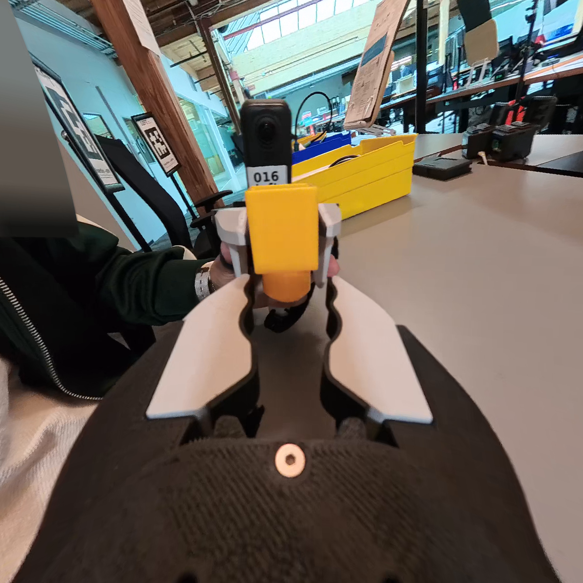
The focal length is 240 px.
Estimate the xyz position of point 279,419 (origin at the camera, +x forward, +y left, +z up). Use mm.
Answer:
(190, 10, -100)

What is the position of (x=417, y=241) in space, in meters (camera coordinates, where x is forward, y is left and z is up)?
(0.342, -0.176, 0.070)

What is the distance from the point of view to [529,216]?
31.0 centimetres

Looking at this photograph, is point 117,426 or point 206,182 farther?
point 206,182

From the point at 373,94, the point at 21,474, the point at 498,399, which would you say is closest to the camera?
the point at 498,399

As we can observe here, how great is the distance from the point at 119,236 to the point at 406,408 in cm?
423.8

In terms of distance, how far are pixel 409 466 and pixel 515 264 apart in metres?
0.293

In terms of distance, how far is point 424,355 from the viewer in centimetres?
8.1

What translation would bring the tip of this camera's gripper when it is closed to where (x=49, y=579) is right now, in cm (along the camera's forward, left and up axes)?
(-10.9, 3.6, -5.1)

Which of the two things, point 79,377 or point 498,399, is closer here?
point 498,399

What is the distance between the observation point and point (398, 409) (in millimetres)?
65

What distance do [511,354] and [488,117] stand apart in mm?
3727

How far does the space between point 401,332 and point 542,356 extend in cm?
15.9

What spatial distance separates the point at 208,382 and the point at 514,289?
0.278 m

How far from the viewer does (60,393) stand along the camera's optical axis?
24.0 cm

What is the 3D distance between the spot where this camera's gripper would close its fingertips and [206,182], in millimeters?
1831

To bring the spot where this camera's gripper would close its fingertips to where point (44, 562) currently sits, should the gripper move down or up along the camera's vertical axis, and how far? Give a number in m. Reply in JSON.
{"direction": "down", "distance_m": 0.052}

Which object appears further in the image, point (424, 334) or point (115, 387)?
point (424, 334)

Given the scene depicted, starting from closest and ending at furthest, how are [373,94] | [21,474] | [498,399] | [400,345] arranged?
[400,345]
[498,399]
[21,474]
[373,94]

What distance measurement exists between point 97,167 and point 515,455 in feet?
3.082

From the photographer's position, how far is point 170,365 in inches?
2.96

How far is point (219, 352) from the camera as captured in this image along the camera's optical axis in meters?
0.080

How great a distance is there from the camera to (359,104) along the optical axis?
1.072 meters

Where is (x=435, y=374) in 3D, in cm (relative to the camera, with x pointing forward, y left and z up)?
(7.5, -4.4, -2.5)

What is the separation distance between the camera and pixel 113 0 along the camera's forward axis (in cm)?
122.7

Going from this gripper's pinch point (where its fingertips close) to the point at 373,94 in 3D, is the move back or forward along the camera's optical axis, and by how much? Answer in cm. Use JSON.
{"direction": "forward", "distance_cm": 81.3}

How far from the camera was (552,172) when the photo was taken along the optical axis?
404mm
